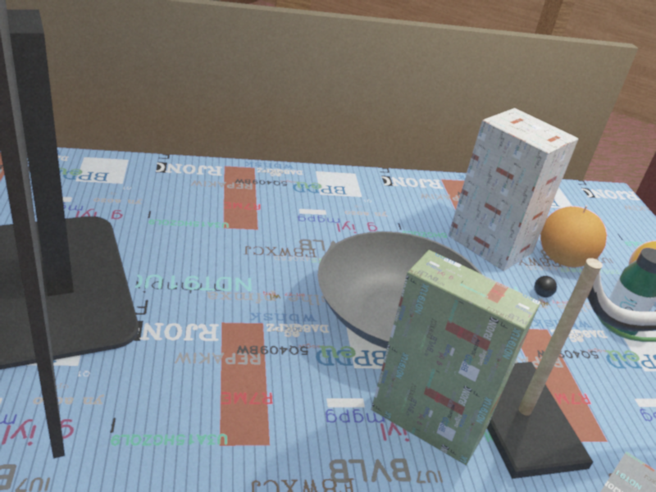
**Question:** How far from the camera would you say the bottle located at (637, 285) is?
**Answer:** 0.727 metres

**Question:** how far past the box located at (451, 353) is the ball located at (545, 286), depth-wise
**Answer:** 0.245 metres

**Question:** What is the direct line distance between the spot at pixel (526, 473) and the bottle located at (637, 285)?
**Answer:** 0.268 metres

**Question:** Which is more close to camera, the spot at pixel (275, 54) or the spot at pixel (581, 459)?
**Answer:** The spot at pixel (581, 459)

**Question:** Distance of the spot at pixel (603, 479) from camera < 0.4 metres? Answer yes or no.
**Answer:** No

